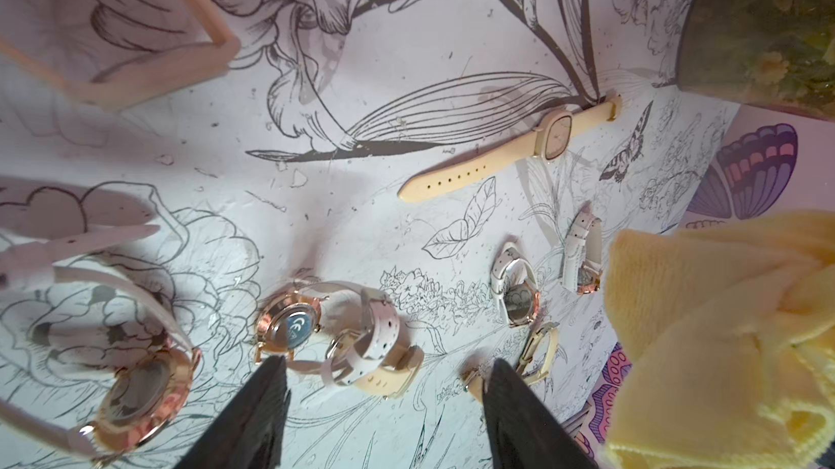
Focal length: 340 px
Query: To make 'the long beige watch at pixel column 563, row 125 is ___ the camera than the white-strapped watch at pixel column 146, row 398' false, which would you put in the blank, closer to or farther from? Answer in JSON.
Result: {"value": "closer to"}
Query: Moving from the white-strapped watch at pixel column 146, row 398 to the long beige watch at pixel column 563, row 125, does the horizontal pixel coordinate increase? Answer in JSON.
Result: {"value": "yes"}
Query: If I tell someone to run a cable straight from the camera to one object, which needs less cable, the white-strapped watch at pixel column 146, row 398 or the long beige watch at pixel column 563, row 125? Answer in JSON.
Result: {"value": "the white-strapped watch"}
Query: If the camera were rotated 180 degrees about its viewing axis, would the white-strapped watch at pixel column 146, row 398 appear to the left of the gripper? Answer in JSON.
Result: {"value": "no"}
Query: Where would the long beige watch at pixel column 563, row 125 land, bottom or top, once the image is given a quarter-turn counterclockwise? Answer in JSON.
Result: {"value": "top"}
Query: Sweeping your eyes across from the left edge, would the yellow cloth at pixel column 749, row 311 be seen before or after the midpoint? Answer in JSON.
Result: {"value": "after"}
